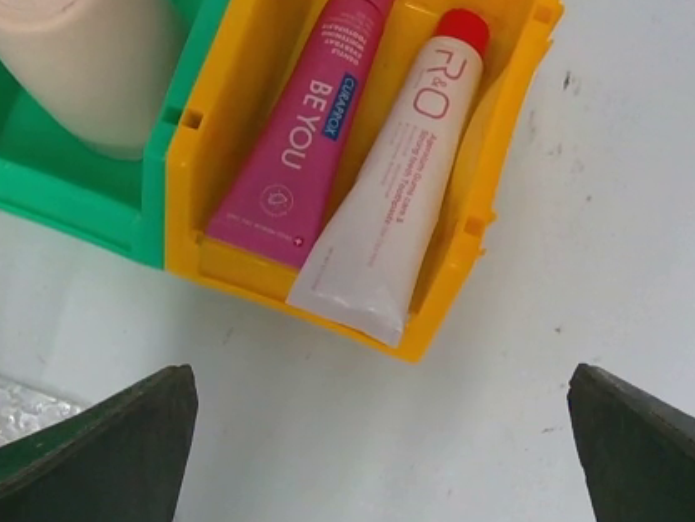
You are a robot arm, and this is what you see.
Q: what is distance of the flat magenta-pink toothpaste tube near [304, 102] to the camera
A: 287 mm
Q: What's the depth of the white tube near [404, 169] in this frame?
A: 277 mm
Q: camera distance: the yellow plastic bin near [512, 85] less than the spot at pixel [460, 412]? True or false?
A: true
Q: Which is closer to the camera if you compare the spot at pixel [312, 72] and the spot at pixel [642, 427]?
A: the spot at pixel [642, 427]
Q: At what distance from the camera does the spot at pixel [510, 457] appear?
A: 305 mm
Q: Give the depth of the spot at pixel [312, 102] relative to the camera.
A: 287 mm
Q: What's the depth to the spot at pixel [644, 339]?
A: 311 mm
Q: What is the depth value of the spot at pixel [585, 145]?
A: 327 mm
